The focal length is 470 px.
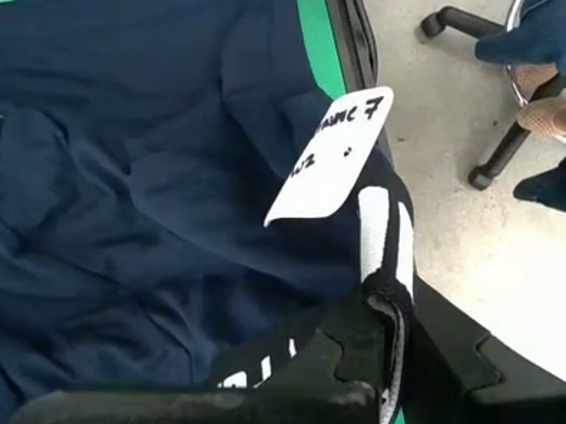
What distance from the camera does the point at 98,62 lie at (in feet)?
0.967

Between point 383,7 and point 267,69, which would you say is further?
point 383,7

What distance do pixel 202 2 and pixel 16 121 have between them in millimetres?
131

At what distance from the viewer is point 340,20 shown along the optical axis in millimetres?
303

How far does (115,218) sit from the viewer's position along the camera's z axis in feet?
0.956

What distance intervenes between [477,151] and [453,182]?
105 mm

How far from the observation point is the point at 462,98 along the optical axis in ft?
3.754

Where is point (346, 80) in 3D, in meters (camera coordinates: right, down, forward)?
(0.042, -0.087, 0.304)

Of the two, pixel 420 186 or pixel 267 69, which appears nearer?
pixel 267 69

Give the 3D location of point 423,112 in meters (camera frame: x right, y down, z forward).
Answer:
(0.355, -0.251, 1.140)

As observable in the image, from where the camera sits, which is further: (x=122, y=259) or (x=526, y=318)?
(x=526, y=318)

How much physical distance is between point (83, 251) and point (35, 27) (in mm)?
137

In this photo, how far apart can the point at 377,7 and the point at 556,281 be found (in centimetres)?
85.1

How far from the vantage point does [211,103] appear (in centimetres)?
29.4

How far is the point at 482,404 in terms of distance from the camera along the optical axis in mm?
51

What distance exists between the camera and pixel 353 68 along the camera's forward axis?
30.7cm

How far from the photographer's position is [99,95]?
295 millimetres

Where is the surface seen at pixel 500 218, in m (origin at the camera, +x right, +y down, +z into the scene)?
(0.565, 0.017, 1.150)

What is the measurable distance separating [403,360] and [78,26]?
0.292 m

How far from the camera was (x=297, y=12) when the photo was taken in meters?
0.295

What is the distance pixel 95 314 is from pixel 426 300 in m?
0.250
